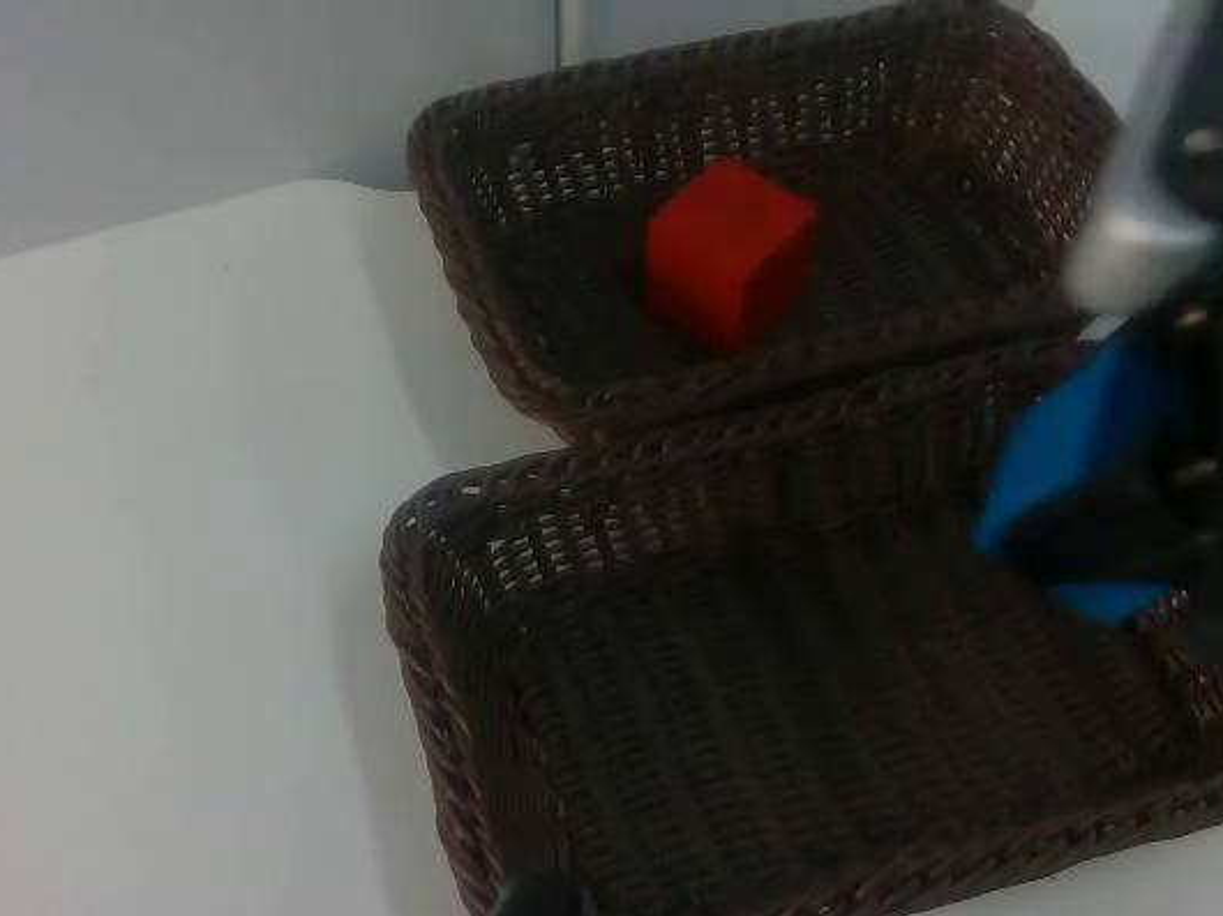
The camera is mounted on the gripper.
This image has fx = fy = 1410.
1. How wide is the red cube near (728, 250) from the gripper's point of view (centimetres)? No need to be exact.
About 7 centimetres.
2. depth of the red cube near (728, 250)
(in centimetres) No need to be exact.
It's roughly 56 centimetres from the lens.
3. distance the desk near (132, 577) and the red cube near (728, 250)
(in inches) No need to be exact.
~10 inches
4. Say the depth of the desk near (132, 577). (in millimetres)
It's roughly 549 millimetres from the lens.
